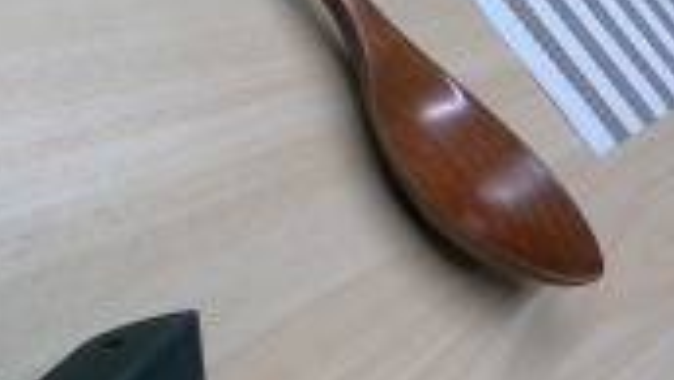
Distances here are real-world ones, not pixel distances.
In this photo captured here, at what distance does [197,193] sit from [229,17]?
0.158ft

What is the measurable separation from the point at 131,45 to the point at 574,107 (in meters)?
0.129

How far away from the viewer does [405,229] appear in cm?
18.0

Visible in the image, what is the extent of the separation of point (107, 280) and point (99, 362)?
0.189 ft

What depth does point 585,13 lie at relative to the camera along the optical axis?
0.285 metres

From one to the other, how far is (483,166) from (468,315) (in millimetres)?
35

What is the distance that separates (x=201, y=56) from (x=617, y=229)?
4.55 inches

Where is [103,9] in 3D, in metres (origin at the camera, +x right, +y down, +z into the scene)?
(-0.042, -0.033, 0.173)

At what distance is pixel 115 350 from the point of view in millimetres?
86

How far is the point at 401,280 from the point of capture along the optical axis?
171 millimetres

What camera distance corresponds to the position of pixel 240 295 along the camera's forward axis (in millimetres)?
149

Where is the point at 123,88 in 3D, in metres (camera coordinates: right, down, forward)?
(-0.037, -0.017, 0.164)

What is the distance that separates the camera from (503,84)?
0.761 feet

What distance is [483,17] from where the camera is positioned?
0.811ft

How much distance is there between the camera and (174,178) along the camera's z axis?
0.158m

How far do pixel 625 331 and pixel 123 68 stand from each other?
4.94 inches

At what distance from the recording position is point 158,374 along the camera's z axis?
0.084 metres

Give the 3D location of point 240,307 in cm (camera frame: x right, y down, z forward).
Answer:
(-1.6, 2.0, 14.8)
